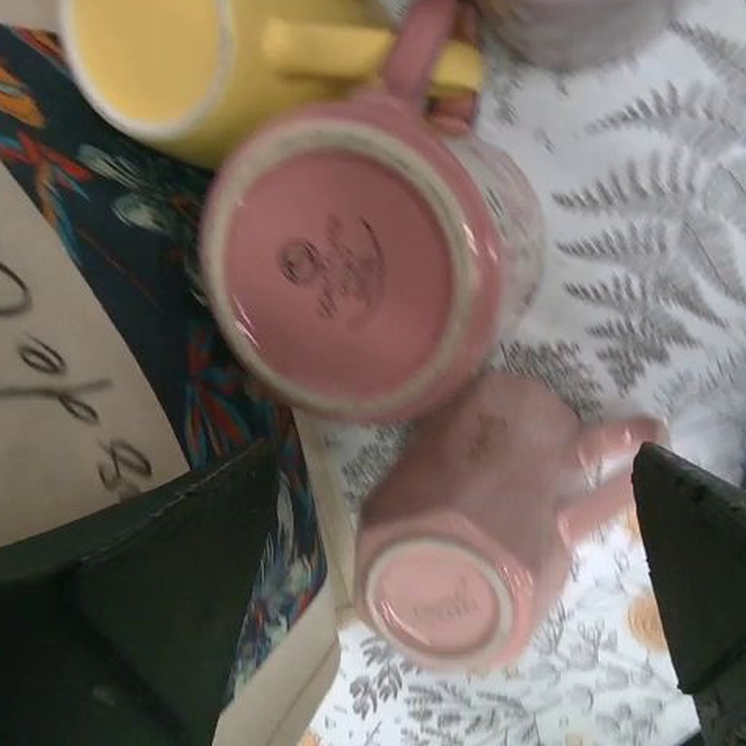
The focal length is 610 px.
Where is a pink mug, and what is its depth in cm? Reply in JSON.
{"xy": [500, 479], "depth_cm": 19.7}
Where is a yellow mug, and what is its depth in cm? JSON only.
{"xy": [186, 71], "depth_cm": 16.6}
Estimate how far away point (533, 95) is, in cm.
24.2
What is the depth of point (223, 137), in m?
0.184
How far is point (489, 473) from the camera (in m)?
0.199
